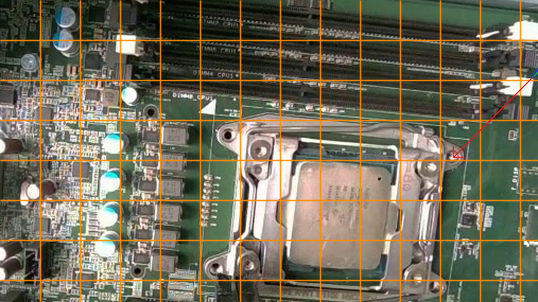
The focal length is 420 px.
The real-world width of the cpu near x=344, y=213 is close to 41 mm.
